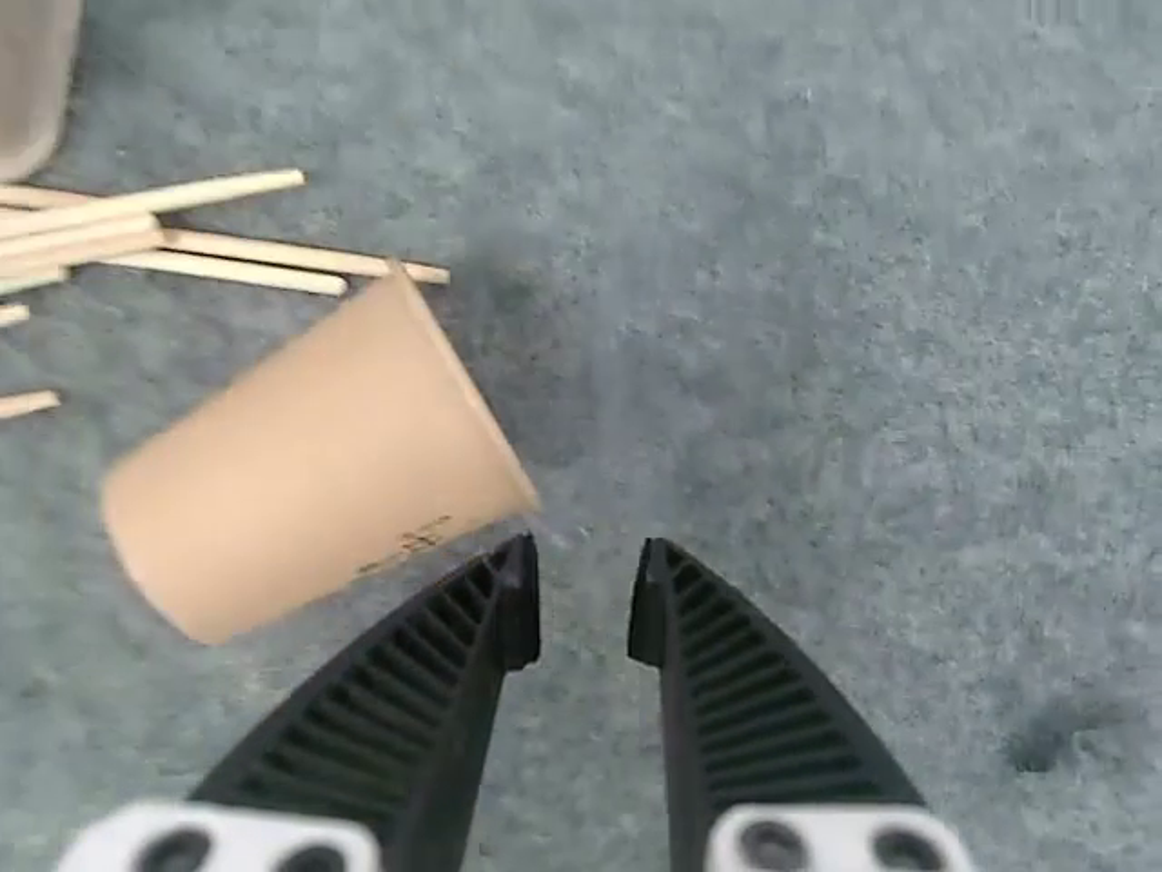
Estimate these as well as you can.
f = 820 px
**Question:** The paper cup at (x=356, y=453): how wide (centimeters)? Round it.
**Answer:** 5 centimeters.

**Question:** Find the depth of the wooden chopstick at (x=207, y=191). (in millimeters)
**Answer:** 238 millimeters.

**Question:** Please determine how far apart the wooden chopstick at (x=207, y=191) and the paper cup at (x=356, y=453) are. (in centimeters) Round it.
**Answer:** 11 centimeters.

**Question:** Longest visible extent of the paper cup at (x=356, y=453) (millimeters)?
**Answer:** 87 millimeters.

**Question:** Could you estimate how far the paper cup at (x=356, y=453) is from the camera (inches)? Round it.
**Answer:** 7 inches.

